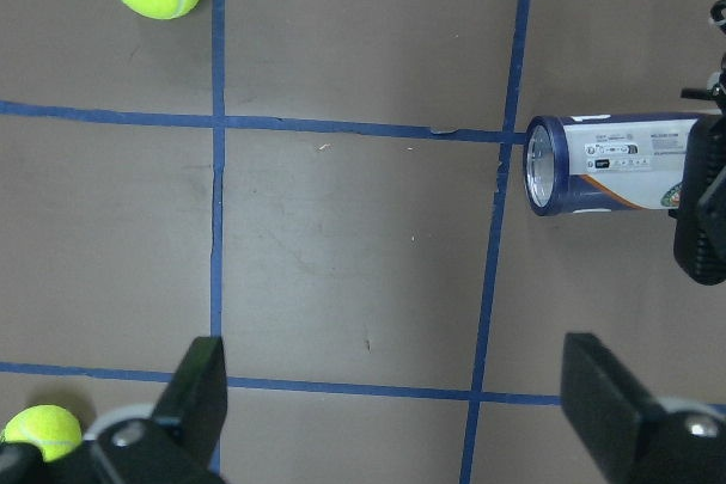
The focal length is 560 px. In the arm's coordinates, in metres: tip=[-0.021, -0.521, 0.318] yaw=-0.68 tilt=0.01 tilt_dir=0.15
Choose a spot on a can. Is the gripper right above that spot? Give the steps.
Can: pixel (591, 163)
Going straight down, the gripper lands at: (372, 180)
Gap right in the picture: about 0.147 m
Gap up in the picture: about 0.021 m
Picture right, in the arm's axes = (cos(yaw), sin(yaw)) = (cos(-0.68), sin(-0.68)) = (0.778, -0.629)
Picture up, in the arm's axes = (-sin(yaw), cos(yaw)) = (0.629, 0.778)
Move = gap right * picture right + gap up * picture up = 0.147 * (0.778, -0.629) + 0.021 * (0.629, 0.778) = (0.128, -0.076) m
Target = tip + move = (-0.021, -0.521) + (0.128, -0.076) = (0.107, -0.597) m
Length of the move = sqrt(0.128^2 + (-0.076)^2) = 0.149 m
Lined up (within 0.02 m)? 0.149 >= 0.02, so no
